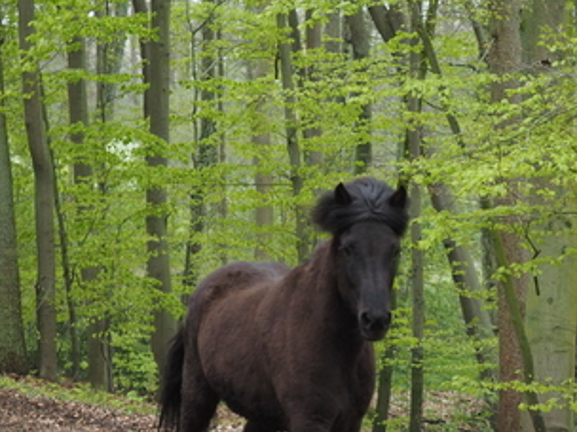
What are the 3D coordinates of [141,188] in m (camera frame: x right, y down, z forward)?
(-2.45, -0.46, 41.06)

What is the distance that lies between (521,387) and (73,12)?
11190 millimetres

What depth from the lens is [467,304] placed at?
4285 centimetres

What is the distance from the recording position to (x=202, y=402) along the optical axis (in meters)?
15.7

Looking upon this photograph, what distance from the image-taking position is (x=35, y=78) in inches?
1523

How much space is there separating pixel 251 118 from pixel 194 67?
16438 millimetres

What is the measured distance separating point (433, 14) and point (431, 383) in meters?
11.6

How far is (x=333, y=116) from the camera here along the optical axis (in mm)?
38890

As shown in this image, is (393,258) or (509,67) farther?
(509,67)

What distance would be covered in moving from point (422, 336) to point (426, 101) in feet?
23.7

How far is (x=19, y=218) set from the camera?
48402 mm

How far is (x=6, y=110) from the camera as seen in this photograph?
135 feet

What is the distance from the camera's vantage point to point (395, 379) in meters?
51.7

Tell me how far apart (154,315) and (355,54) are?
232 inches

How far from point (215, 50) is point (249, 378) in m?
35.1

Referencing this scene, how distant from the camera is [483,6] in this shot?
33723 mm

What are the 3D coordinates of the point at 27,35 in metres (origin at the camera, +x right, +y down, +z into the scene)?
(-4.16, -2.89, 39.24)

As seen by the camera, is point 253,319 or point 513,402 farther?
point 513,402

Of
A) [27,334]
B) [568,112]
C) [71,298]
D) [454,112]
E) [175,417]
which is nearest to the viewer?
[175,417]

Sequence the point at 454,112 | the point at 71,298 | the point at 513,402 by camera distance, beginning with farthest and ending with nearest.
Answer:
the point at 71,298, the point at 513,402, the point at 454,112

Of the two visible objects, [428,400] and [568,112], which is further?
[428,400]

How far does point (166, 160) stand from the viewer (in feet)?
136

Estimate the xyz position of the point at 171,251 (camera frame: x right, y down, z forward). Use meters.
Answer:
(-2.38, 0.72, 50.20)
